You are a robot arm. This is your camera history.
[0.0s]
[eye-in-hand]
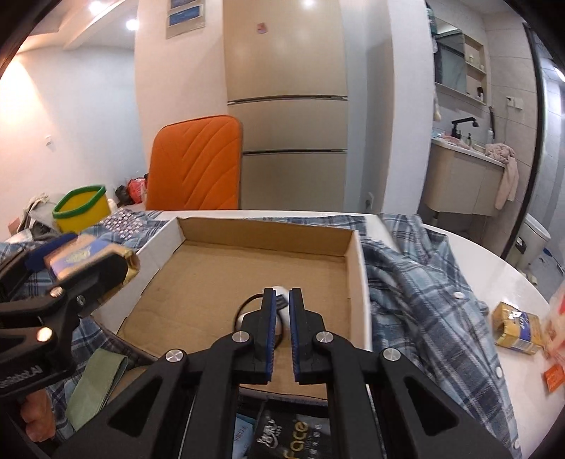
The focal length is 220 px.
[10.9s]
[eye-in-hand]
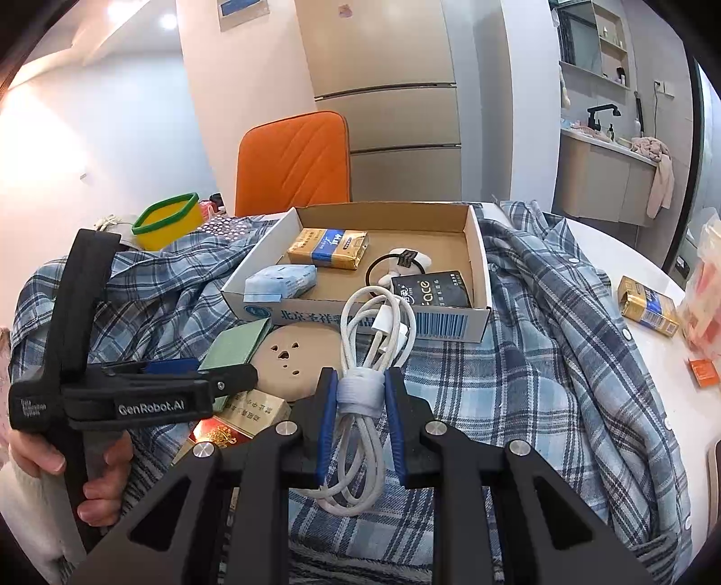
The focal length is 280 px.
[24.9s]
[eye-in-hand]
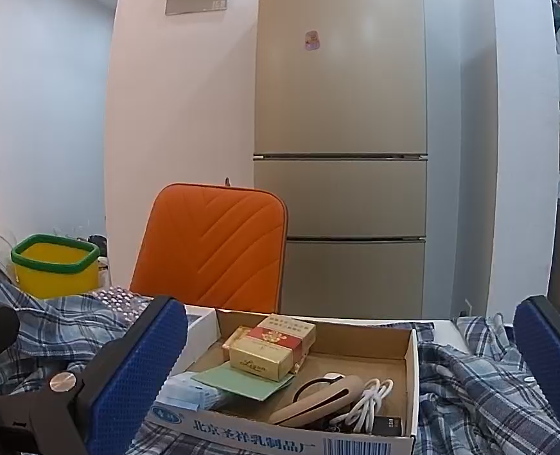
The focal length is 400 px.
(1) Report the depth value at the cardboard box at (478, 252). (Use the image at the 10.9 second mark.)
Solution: 244 millimetres
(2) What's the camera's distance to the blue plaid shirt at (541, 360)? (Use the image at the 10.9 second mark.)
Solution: 181 millimetres
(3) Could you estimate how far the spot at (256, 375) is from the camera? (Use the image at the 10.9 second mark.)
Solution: 183 millimetres
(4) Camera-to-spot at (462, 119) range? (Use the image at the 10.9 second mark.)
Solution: 1204 millimetres
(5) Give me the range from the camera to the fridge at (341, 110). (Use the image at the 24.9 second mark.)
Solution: 1108 millimetres
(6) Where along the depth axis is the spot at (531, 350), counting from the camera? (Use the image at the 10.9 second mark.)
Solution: 188 millimetres
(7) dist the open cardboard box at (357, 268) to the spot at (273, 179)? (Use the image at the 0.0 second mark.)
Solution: 855 millimetres
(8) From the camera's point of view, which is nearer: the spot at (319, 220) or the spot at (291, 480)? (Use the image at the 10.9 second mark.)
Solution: the spot at (291, 480)
